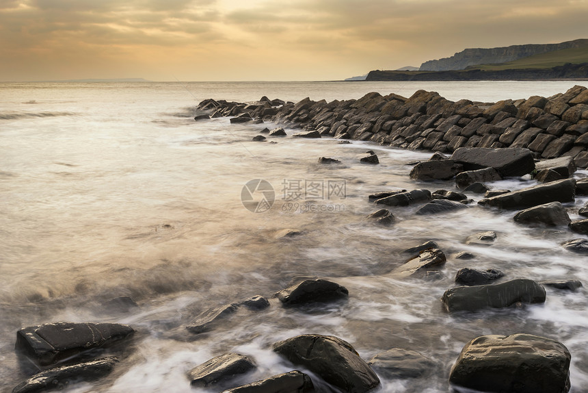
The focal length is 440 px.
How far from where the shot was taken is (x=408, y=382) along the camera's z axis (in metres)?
2.85

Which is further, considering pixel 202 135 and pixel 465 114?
pixel 202 135

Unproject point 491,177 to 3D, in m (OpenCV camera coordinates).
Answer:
(3.93, -0.37, 8.87)

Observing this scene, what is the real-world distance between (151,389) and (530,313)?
297cm

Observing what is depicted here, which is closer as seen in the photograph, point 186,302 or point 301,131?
point 186,302

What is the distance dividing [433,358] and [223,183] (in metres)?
6.94

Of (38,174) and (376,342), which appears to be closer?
(376,342)

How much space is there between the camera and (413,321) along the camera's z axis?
3.62 metres

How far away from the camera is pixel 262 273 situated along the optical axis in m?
4.84

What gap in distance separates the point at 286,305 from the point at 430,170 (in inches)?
245

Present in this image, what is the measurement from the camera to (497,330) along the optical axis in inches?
133

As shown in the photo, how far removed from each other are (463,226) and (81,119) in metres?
28.9

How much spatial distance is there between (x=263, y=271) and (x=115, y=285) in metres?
1.52

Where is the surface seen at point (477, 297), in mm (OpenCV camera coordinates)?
(1532, 842, 3711)

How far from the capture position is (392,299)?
4.05 metres

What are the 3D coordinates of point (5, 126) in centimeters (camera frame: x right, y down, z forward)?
(-1514, -368, 2336)

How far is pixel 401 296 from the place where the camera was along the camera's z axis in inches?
161

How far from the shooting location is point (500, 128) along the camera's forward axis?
1162 cm

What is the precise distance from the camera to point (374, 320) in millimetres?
3695

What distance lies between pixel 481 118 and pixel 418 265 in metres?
9.11

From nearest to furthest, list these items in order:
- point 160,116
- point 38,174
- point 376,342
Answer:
point 376,342 → point 38,174 → point 160,116

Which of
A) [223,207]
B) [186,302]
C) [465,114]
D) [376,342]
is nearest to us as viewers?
[376,342]

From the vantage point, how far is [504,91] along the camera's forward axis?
5506 cm
